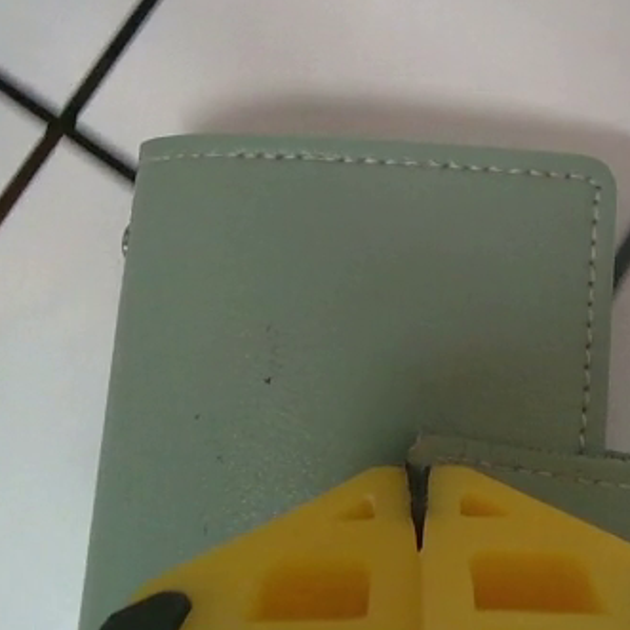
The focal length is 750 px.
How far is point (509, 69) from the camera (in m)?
0.131
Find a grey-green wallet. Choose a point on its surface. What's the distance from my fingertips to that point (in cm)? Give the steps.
Where the fingertips would meet: pixel (421, 513), depth ≈ 9.3 cm
Grey-green wallet: pixel (343, 305), depth ≈ 10.7 cm
Ahead = object depth − fingertip depth = 10.7 − 9.3 = 1.4 cm
Right of the fingertips ≈ -1.1 cm
Down from the fingertips ≈ -2.5 cm
Total distance = √(ahead² + right² + down²) = √(1.4² + (-1.1)² + (-2.5)²) = 3.1 cm
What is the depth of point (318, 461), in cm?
10.4
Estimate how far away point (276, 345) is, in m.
0.107
